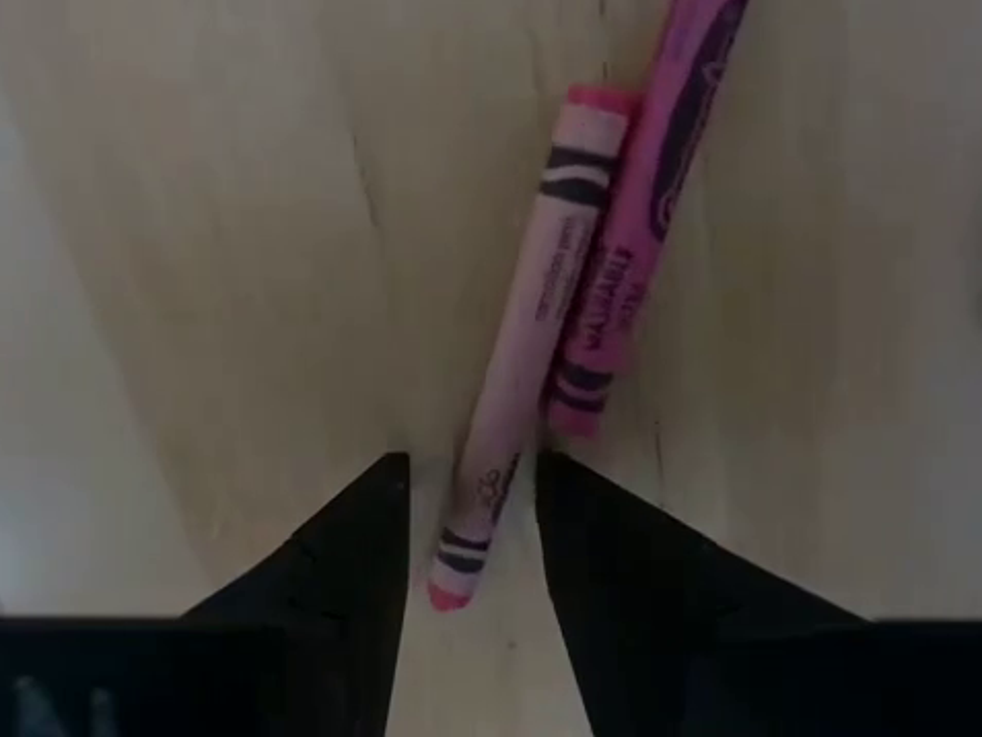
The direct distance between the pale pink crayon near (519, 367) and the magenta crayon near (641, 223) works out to 27 mm.
